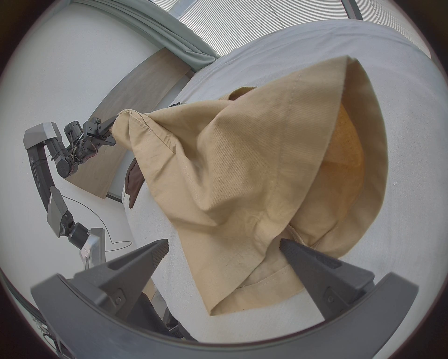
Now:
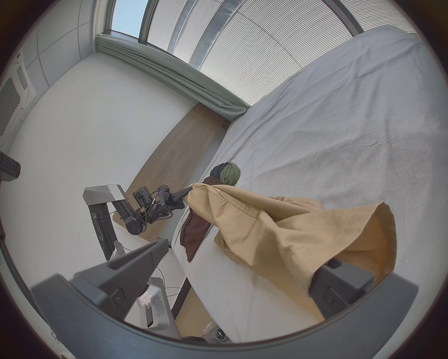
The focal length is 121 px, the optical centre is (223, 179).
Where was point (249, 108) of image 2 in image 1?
[218, 58]
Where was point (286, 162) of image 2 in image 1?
[232, 89]
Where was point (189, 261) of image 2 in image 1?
[130, 207]
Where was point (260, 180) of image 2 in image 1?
hidden
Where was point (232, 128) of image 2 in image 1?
[195, 76]
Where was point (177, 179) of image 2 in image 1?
hidden
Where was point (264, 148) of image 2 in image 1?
[217, 84]
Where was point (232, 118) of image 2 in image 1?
[198, 67]
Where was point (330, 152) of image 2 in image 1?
[280, 75]
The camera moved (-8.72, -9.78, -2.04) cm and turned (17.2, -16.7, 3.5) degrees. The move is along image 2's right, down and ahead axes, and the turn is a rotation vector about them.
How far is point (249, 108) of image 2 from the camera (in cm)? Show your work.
Same point in image 1: (218, 58)
Lens distortion: too large to triangulate
Depth ≈ 114.1 cm
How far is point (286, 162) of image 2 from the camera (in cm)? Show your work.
Same point in image 1: (232, 89)
Lens distortion: too large to triangulate
Depth ≈ 33.3 cm
